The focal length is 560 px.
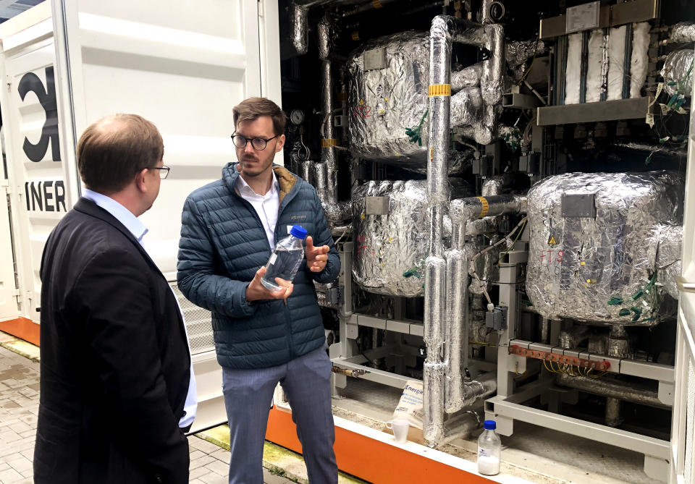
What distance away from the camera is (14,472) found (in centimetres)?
273

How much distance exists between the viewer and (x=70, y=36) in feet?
7.50

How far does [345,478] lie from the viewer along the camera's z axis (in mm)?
2594

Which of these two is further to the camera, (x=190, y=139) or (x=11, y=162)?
(x=11, y=162)

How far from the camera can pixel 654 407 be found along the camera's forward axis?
2.93m

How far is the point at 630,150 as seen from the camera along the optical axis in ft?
9.27

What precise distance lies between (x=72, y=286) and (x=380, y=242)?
201 cm

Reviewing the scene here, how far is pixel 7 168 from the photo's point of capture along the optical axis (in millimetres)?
3916

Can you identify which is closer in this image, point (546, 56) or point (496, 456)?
point (496, 456)

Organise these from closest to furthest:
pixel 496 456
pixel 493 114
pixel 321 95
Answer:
pixel 496 456
pixel 493 114
pixel 321 95

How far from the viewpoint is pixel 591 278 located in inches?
89.0

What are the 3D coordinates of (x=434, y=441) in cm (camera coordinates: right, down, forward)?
(39, 89, 250)

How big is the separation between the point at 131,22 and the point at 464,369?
85.3 inches

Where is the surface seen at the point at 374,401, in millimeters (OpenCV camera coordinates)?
(161, 949, 3324)

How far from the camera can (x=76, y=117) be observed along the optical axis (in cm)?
231

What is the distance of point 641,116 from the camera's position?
2.25 m

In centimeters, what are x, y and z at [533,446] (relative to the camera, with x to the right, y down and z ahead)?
(90, 98, 269)

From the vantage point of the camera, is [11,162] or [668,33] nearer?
[668,33]

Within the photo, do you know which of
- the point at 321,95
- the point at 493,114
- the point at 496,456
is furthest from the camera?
the point at 321,95

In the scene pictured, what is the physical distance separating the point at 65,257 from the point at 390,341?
2.84 metres

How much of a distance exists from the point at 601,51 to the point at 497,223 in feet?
2.93

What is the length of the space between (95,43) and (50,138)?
0.93 metres

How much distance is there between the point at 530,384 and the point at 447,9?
202 centimetres
